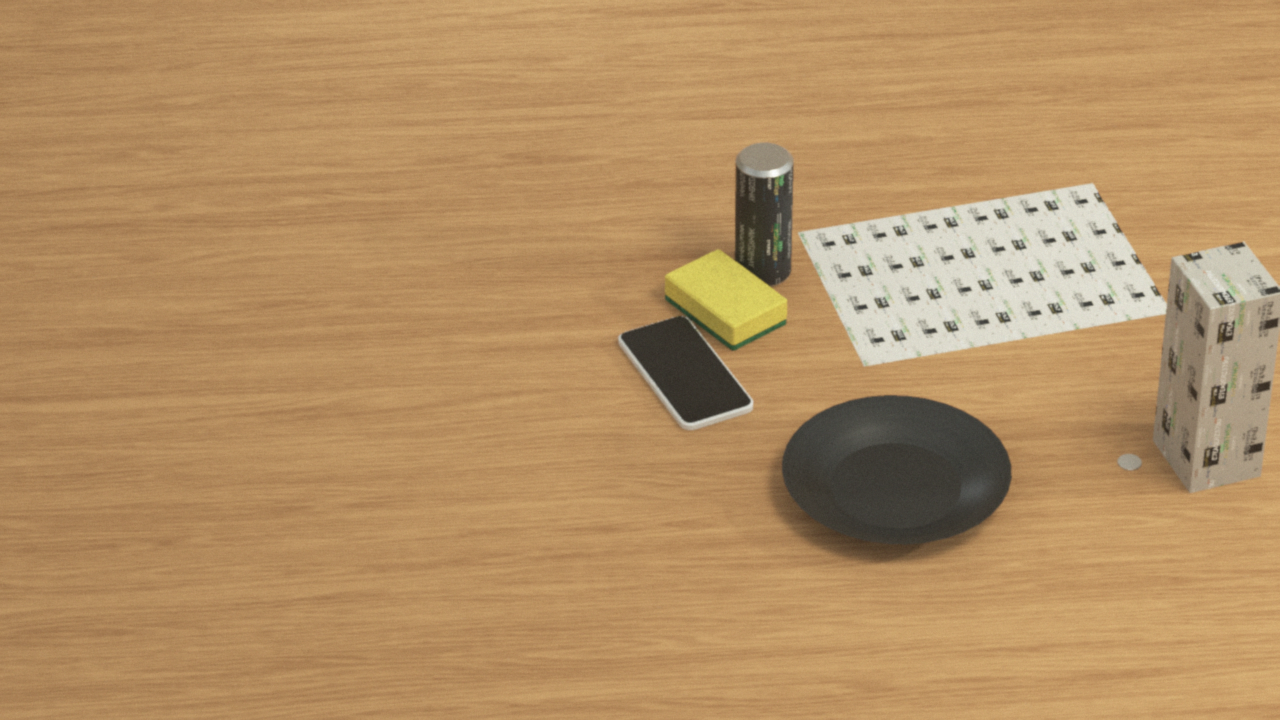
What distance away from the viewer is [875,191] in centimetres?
353.9

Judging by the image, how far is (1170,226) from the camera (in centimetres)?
349.1

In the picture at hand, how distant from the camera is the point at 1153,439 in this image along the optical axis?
10.639ft

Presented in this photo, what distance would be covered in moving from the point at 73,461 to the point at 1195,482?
3.223 ft

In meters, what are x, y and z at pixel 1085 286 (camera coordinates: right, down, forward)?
(0.415, -0.068, 3.419)

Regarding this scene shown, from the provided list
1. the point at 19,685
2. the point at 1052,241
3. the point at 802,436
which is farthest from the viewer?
the point at 1052,241

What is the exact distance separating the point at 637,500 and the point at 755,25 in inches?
29.54

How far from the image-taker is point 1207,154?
3582mm

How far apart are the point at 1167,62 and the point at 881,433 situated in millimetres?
670

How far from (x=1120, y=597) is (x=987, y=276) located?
0.451m

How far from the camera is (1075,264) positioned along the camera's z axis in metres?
3.446

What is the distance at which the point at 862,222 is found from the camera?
350.0cm

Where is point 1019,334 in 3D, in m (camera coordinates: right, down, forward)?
(0.348, -0.023, 3.364)

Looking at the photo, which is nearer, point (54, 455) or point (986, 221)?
point (54, 455)

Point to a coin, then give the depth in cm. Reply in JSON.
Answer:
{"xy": [1129, 462], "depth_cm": 321.9}

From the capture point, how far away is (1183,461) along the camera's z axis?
10.457ft

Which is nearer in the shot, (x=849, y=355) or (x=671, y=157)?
(x=849, y=355)

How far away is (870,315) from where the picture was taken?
3.388 m
